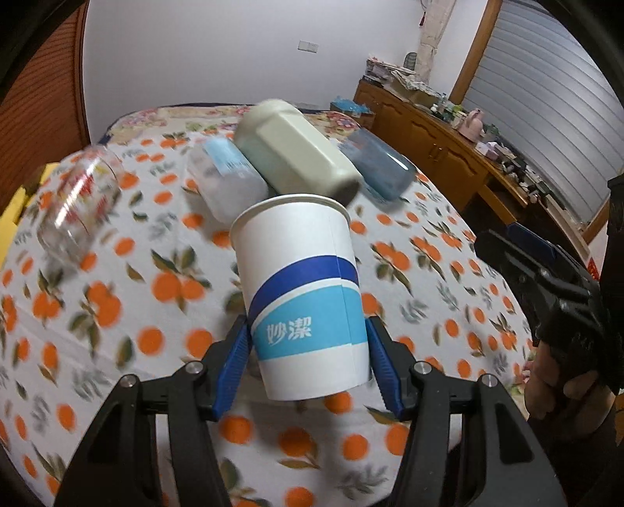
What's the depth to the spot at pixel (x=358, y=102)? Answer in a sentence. From where the picture was taken, the spot at pixel (x=358, y=102) is about 193.8 centimeters away.
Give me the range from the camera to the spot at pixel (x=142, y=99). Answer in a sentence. The spot at pixel (x=142, y=99) has a depth from the camera of 127.2 centimeters.
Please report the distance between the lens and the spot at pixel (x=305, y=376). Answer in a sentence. The spot at pixel (x=305, y=376) sits 8.6 centimeters from the camera.
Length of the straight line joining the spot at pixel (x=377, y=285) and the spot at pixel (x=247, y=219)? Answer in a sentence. In the real scene, the spot at pixel (x=377, y=285) and the spot at pixel (x=247, y=219) are separated by 14.9 centimeters, point to point.
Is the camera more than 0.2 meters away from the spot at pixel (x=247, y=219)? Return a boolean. False
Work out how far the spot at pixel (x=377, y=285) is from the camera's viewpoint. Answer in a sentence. Relative to the camera, the spot at pixel (x=377, y=285) sits at a depth of 21.7 centimeters.
